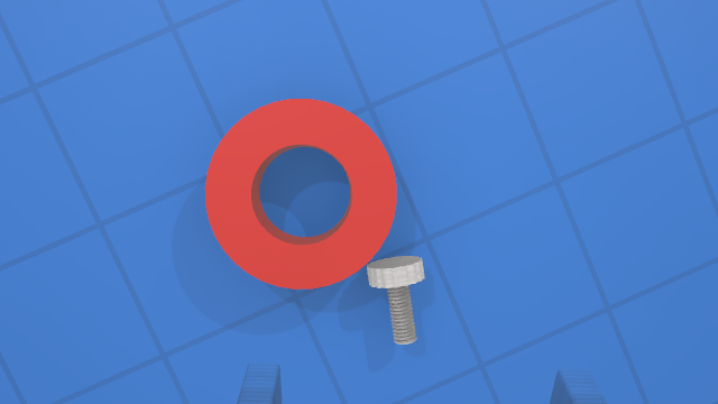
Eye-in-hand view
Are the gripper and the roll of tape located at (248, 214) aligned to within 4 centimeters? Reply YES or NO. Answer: NO.
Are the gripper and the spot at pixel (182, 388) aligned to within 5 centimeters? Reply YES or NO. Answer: NO.
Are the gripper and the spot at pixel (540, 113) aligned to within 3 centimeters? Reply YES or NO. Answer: NO.
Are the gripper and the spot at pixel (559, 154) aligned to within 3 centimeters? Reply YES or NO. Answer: NO.
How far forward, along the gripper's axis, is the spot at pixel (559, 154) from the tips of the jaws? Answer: Roughly 7.5 centimeters.
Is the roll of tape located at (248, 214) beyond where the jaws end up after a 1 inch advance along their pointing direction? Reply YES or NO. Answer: YES.
